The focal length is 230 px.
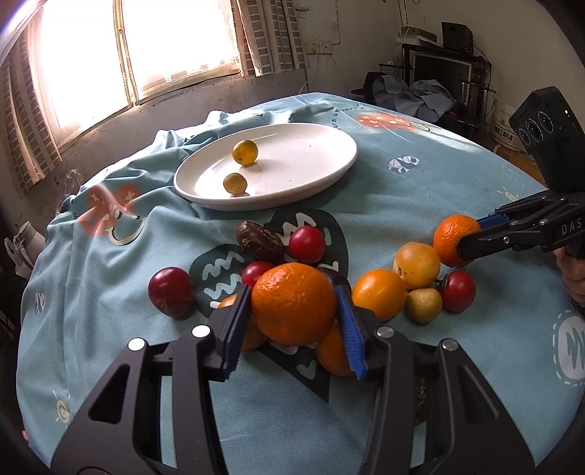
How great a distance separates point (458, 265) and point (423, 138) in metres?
0.300

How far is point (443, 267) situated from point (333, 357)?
0.128m

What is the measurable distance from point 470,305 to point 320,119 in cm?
44.0

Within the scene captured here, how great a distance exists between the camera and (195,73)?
0.794 metres

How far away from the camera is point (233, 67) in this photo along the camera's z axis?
86.2 centimetres

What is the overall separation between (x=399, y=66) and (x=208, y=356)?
1.744m

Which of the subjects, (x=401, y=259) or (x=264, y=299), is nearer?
(x=264, y=299)

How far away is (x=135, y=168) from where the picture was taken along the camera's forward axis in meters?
0.322

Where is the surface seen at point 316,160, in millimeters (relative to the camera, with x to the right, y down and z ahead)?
(35, -103, 312)

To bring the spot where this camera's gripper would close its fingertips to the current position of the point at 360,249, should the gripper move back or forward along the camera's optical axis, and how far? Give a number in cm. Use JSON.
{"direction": "forward", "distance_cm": 6.2}

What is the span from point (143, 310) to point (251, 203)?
5.69 inches

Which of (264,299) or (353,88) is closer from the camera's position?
(264,299)

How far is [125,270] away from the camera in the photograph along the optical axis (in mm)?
193

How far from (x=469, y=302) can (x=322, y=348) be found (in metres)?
0.114

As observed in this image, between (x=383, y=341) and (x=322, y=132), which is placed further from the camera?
(x=322, y=132)

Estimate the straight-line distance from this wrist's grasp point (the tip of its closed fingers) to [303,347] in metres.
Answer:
0.044

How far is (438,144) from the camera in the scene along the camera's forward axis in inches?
12.53

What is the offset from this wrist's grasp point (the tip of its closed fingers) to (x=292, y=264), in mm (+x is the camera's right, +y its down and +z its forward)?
(0, -18, -15)

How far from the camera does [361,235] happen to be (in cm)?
19.7

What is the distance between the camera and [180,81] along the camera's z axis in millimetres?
773

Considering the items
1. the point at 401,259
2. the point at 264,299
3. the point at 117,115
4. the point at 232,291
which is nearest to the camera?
the point at 264,299

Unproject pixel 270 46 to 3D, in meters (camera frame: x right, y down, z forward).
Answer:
(-0.097, -0.799, 0.722)

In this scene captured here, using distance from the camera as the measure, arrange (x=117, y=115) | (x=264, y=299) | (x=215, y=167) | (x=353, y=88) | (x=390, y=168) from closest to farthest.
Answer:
(x=264, y=299), (x=390, y=168), (x=215, y=167), (x=117, y=115), (x=353, y=88)

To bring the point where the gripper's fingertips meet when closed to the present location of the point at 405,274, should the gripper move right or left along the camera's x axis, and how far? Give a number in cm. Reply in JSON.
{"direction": "right", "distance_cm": 7.9}

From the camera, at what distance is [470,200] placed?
21.2 centimetres

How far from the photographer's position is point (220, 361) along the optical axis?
65mm

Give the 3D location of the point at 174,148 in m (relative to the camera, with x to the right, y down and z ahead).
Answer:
(-0.220, -0.157, 0.359)
